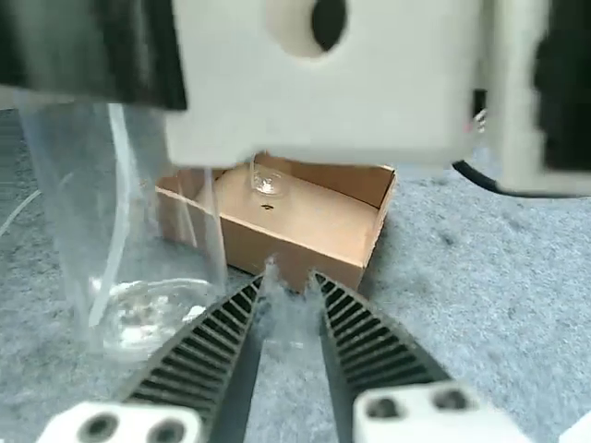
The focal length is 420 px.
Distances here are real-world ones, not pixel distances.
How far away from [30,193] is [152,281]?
134mm

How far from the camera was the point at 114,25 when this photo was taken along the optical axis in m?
0.060

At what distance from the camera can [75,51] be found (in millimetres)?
64

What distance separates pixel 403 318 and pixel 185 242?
0.166 metres

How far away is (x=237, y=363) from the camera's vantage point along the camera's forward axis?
0.317ft

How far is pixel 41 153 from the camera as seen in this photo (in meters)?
0.366

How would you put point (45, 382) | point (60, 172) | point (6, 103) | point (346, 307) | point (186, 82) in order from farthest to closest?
point (6, 103) > point (60, 172) > point (45, 382) > point (346, 307) > point (186, 82)

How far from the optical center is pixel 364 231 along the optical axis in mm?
363

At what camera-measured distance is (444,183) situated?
18.30 inches

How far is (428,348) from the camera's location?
0.892 feet

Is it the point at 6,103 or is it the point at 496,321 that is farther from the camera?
the point at 6,103

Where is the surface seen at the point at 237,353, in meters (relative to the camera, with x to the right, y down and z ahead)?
(-0.014, 0.031, 0.098)

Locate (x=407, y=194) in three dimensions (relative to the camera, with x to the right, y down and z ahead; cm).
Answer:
(11.6, -2.7, 43.0)

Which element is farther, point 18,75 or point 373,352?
point 373,352

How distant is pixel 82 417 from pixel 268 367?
17.9 centimetres

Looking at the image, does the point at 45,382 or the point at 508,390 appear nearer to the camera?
the point at 45,382

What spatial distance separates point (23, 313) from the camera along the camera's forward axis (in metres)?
0.239

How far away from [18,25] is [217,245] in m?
0.242

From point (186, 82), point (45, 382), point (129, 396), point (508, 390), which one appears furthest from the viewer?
point (508, 390)

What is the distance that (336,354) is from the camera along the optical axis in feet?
0.321

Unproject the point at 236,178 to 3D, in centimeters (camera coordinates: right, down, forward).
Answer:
(-5.5, -4.0, 39.3)

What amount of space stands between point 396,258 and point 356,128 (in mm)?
295

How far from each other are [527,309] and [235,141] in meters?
0.332
